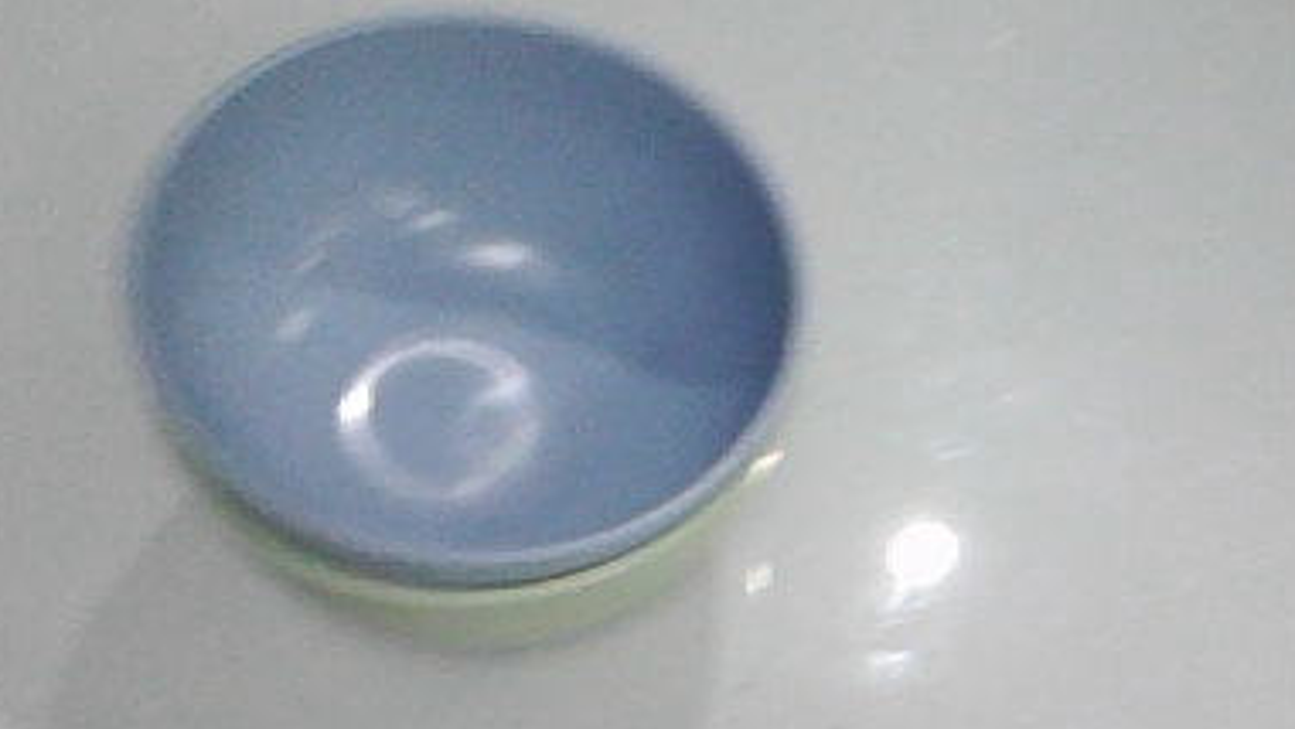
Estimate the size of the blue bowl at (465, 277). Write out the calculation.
True size ≈ 12.9 cm
Edge pixels: (139, 240), (777, 368)
Apparent size = √((777 − 139)² + (368 − 240)²) = 651 px
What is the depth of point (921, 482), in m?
0.413
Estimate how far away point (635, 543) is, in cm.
32.3
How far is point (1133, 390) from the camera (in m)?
0.434
